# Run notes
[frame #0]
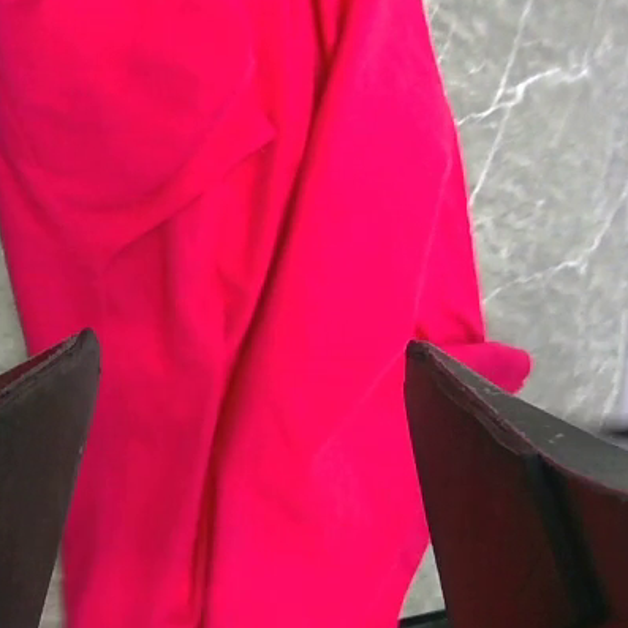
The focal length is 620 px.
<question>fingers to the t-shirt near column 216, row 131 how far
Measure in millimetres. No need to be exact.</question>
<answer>167 mm.</answer>
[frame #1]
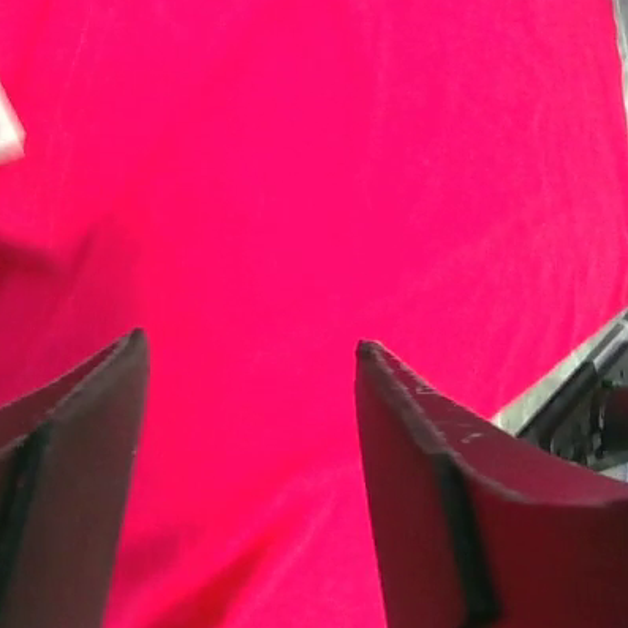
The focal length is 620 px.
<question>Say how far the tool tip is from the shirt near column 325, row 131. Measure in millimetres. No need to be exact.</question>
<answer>190 mm.</answer>
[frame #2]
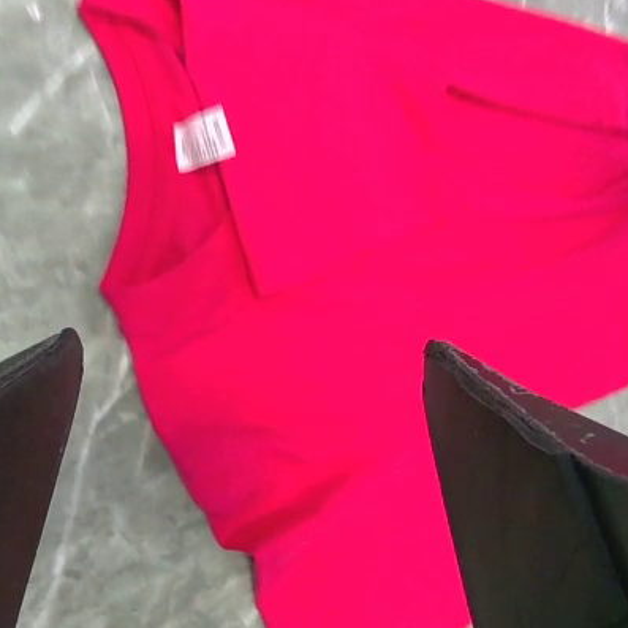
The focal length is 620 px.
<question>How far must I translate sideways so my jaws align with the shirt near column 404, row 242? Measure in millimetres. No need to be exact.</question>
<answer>91 mm to the right.</answer>
